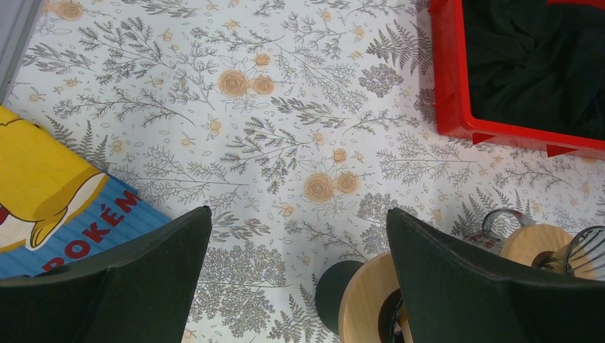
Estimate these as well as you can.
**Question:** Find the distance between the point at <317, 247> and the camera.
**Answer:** 15.4 inches.

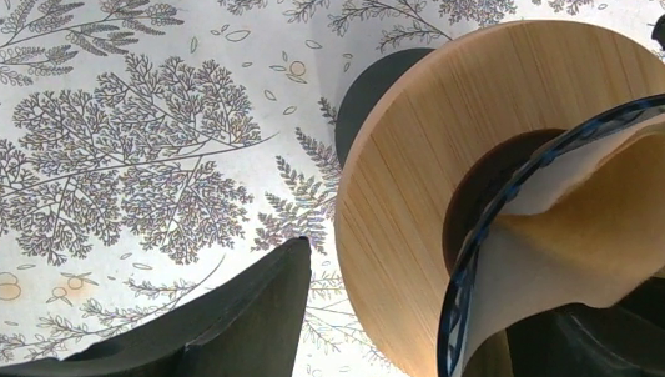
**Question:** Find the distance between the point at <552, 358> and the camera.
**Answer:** 3.6 inches.

